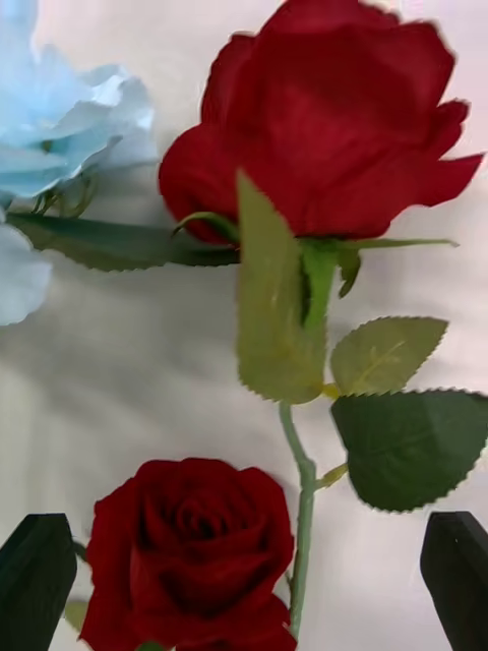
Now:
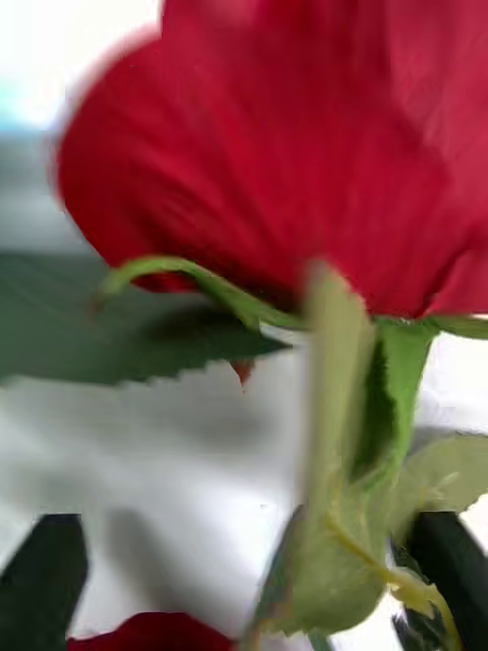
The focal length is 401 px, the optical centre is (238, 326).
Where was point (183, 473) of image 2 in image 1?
[220, 367]
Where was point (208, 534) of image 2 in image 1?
[236, 406]
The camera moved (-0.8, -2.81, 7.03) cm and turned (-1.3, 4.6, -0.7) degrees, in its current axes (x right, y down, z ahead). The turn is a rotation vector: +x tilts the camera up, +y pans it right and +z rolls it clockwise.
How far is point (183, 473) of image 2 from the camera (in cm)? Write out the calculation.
Same point in image 1: (220, 367)
Lens distortion: small
With the camera's turn undone = (220, 367) rotated by (1.3, -4.6, 0.7) degrees = (187, 358)
Disparity in y = 358 − 473 = -115 px
Pixels from centre = 358 − 326 = 32 px
Depth = (focal length × move down − pixels from centre × move ahead) / disparity = (401 × (-2.81) − 32 × 7.03) / (-115) = (-1126.81 − 224.96) / (-115) = -1351.77 / (-115) = 11.8 cm
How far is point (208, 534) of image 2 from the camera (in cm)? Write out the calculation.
Same point in image 1: (236, 406)
Lens distortion: small
With the camera's turn undone = (236, 406) rotated by (1.3, -4.6, 0.7) degrees = (203, 397)
Disparity in y = 397 − 534 = -137 px
Pixels from centre = 397 − 326 = 71 px
Depth = (focal length × move down − pixels from centre × move ahead) / disparity = (401 × (-2.81) − 71 × 7.03) / (-137) = (-1126.81 − 499.13) / (-137) = -1625.94 / (-137) = 11.9 cm
